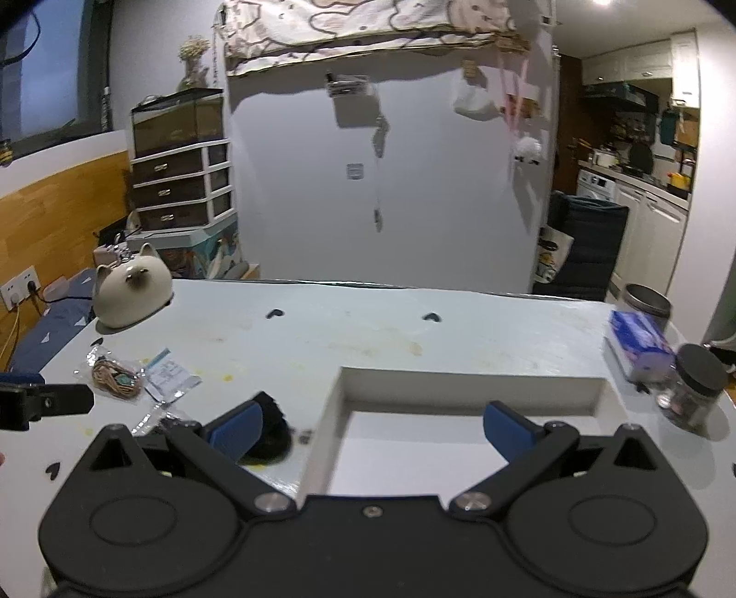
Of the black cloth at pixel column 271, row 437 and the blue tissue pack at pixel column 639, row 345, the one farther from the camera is the blue tissue pack.
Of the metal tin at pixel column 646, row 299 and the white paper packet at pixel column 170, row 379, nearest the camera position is the white paper packet.
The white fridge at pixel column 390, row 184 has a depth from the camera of 1.110 m.
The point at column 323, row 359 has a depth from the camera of 0.460 m.
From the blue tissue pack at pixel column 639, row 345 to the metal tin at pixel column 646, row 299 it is 0.184 m.
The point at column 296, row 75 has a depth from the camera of 0.920 m.
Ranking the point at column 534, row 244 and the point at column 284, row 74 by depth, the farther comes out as the point at column 534, row 244.
